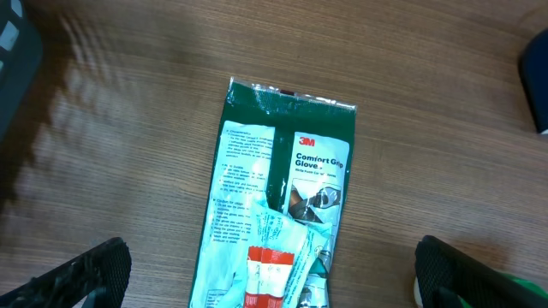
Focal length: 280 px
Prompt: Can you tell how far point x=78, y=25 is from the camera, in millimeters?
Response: Maybe 278 mm.

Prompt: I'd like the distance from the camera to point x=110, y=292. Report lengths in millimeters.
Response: About 84 mm from the camera.

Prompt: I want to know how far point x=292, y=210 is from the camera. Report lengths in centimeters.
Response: Around 26.4 cm.

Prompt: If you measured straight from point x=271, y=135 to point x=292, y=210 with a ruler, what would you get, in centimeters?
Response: Just about 7.5 cm.

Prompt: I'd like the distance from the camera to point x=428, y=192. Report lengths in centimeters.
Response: Maybe 30.2 cm.

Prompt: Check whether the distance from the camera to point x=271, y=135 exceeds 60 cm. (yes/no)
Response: no

